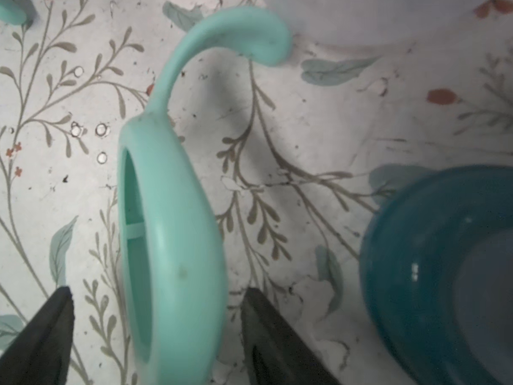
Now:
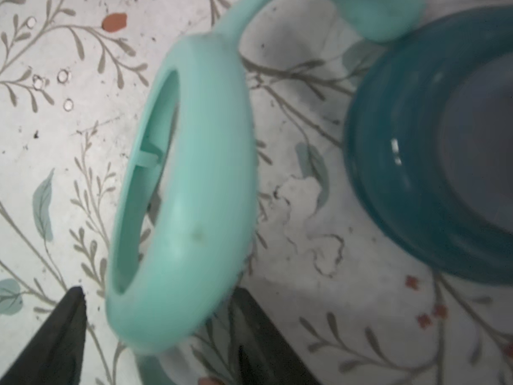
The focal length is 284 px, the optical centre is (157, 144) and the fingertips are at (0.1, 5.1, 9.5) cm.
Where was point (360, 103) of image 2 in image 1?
[382, 222]
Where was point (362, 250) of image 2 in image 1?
[367, 362]
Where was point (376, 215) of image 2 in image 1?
[383, 332]
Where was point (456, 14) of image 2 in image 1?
[479, 167]
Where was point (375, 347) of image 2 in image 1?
out of view
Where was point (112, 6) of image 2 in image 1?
[159, 75]
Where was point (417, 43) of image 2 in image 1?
[443, 184]
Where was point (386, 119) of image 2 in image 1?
[409, 244]
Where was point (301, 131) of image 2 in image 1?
[322, 235]
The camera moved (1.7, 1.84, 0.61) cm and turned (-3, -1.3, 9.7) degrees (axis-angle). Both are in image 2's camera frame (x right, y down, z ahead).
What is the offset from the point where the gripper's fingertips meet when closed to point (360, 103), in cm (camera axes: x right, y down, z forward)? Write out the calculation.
Match in image 1: (382, 222)
Lens distortion: small, but non-square pixels can throw off triangulation
Depth by eye: about 8.2 cm
Right of the camera = (x - centre x) * depth / focal length = (360 - 157) * 8.2 / 284 = 5.9 cm
Down from the camera = (y - centre y) * depth / focal length = (103 - 144) * 8.2 / 284 = -1.2 cm
From the fingertips = (right, down, depth) - fingertips = (5.9, -1.2, 8.2) - (0.1, 5.1, 9.5) = (5.8, -6.3, -1.3) cm
Between the fingers? no
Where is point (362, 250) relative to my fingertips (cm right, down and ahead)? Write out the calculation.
Match in image 1: (367, 362)
Lens distortion: small, but non-square pixels can throw off triangulation
Depth by eye: about 9.0 cm
Right of the camera: about 6.5 cm
Down from the camera: about 3.1 cm
From the fingertips = (right, down, depth) - fingertips = (6.5, 3.1, 9.0) - (0.1, 5.1, 9.5) = (6.4, -2.0, -0.5) cm
Between the fingers? no
